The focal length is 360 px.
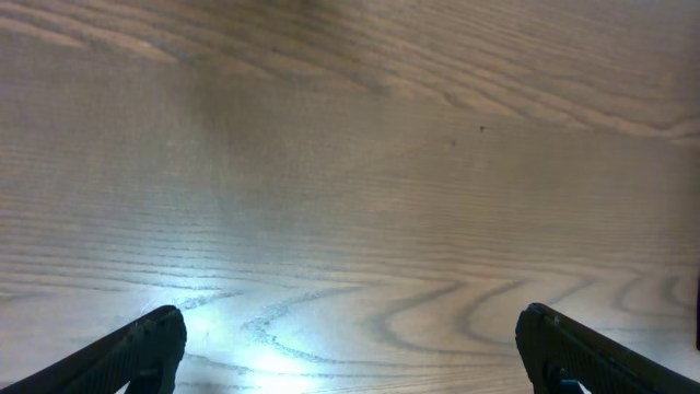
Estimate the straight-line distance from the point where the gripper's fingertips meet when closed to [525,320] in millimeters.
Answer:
46

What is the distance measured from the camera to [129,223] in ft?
0.891

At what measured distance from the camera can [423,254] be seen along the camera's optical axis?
1.169 feet

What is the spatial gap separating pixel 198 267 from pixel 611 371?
28.6cm

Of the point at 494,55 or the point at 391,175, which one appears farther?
the point at 494,55

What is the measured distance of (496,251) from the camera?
0.385 meters

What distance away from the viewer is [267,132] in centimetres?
30.1

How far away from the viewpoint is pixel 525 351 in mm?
92

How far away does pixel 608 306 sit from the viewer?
44.8 cm

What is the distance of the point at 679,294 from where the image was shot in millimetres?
492

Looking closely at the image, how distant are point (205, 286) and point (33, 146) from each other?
0.158m

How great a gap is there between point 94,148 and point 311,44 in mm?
189

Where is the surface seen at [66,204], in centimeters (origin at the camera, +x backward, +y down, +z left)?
(-25.8, 0.5, 21.0)

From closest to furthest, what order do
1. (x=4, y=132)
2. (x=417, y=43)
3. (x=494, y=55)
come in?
(x=4, y=132) < (x=417, y=43) < (x=494, y=55)

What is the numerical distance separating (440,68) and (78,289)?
0.363 metres

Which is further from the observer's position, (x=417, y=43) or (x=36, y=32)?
(x=417, y=43)

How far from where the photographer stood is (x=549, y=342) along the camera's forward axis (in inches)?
3.21

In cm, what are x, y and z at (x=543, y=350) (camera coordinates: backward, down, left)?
(-8.4, 3.7, -4.5)

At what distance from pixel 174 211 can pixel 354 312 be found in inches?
7.18

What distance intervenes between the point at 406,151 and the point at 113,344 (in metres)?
0.301

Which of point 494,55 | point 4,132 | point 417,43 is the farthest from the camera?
point 494,55

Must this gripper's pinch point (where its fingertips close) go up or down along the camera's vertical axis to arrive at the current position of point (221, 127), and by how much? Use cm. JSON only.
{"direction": "up", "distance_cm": 9.1}

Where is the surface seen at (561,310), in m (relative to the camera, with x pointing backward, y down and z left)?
(-0.422, 0.135, -0.250)

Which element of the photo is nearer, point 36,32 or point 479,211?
point 36,32

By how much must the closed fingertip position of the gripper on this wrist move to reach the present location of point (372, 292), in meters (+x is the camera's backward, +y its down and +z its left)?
(-0.246, 0.058, -0.020)

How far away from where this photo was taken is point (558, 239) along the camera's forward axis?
1.357 ft

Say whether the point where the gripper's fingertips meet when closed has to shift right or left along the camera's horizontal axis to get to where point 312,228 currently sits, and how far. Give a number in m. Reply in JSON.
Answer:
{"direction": "left", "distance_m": 0.035}
